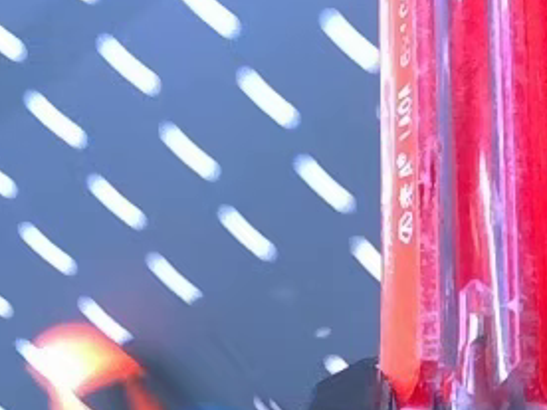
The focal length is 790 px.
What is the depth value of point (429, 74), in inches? Somewhere near 3.8 inches.
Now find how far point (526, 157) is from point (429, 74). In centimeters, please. 1.6 centimeters
